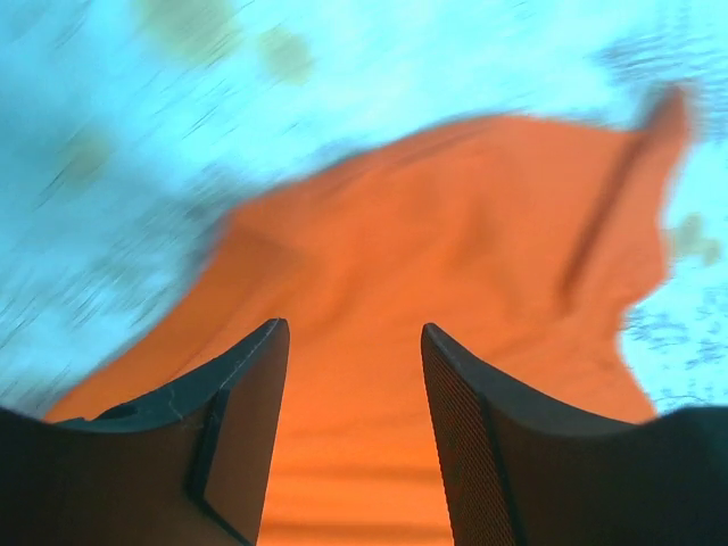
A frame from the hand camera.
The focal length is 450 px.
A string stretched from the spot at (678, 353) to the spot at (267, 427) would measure 0.397 meters.
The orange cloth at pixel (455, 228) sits 0.244 meters from the camera.
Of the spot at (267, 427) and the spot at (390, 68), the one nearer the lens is the spot at (267, 427).
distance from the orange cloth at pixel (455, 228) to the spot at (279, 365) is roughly 0.143 meters
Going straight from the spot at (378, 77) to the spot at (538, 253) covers 0.147 meters.
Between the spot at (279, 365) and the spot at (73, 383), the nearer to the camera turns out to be the spot at (279, 365).
